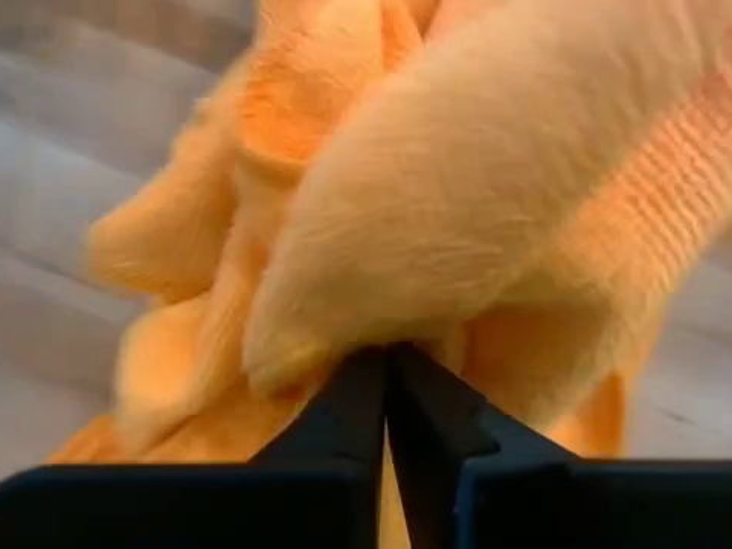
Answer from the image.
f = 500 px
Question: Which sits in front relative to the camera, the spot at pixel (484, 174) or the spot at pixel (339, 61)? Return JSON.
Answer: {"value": "spot at pixel (484, 174)"}

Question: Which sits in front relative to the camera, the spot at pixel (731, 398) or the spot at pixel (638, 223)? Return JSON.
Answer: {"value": "spot at pixel (638, 223)"}

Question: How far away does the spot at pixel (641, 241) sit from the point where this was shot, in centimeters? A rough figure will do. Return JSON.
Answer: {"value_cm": 10}

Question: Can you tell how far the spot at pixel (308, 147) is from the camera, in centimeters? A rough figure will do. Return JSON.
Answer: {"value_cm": 11}

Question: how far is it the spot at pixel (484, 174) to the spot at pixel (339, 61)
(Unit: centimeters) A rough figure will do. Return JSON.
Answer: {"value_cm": 5}

